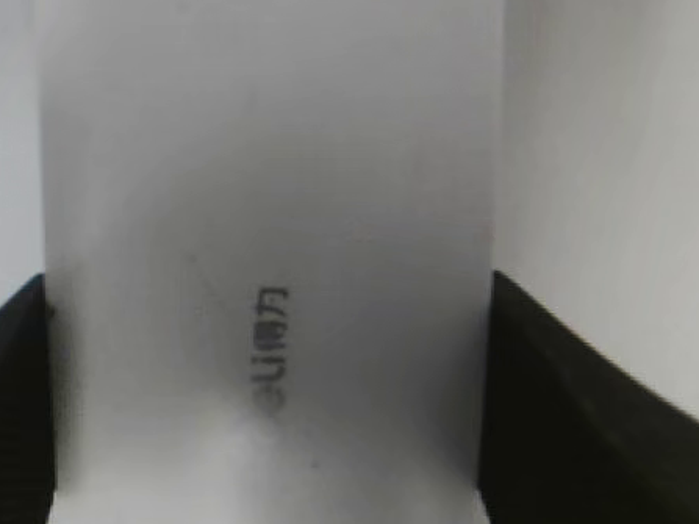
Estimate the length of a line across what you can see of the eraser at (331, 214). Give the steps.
True size ≈ 6.2 cm
Edges: (46, 214), (490, 214)
Size in the image = 490 - 46 = 444 px
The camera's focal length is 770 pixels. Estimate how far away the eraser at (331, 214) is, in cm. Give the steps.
Distance from the camera = focal length × true size / size in the image = 770 × 6.2 / 444 = 10.8 cm
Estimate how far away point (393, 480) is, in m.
0.111
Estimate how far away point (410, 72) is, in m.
0.104
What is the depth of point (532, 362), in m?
0.089
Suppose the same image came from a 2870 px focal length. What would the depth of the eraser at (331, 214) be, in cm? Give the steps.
Distance from the camera = focal length × true size / size in the image = 2870 × 6.2 / 444 = 40.1 cm
